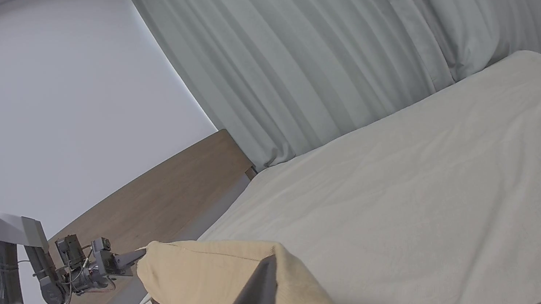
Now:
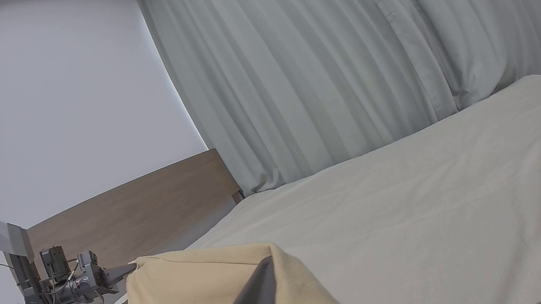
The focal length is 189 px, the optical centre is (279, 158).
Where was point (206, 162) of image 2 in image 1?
[218, 143]
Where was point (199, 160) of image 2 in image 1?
[211, 142]
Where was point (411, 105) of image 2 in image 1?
[410, 77]
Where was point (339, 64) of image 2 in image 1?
[341, 41]
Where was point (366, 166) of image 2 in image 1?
[373, 135]
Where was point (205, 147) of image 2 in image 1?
[215, 129]
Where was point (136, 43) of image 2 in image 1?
[132, 33]
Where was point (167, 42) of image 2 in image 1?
[164, 29]
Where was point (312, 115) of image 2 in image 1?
[318, 90]
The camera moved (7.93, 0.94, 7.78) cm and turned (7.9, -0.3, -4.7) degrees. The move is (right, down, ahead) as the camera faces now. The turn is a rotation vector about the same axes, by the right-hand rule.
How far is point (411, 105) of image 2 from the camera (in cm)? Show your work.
Match in image 1: (410, 77)
Lens distortion: too large to triangulate
Estimated depth ≈ 82.2 cm
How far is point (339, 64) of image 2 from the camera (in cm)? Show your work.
Match in image 1: (341, 41)
Lens distortion: too large to triangulate
Estimated depth ≈ 88.7 cm
